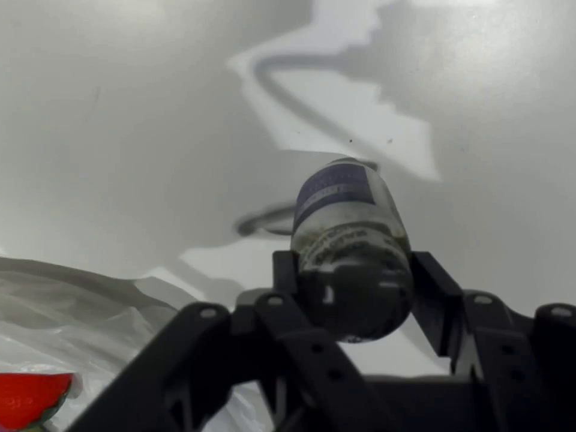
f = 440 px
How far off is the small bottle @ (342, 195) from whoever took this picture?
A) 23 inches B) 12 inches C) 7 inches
C
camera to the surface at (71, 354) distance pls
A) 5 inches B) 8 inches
B
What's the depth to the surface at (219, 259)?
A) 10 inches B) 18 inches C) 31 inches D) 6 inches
A
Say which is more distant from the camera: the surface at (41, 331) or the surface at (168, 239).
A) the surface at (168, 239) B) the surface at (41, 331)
A
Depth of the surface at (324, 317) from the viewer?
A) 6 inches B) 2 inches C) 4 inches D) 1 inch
A
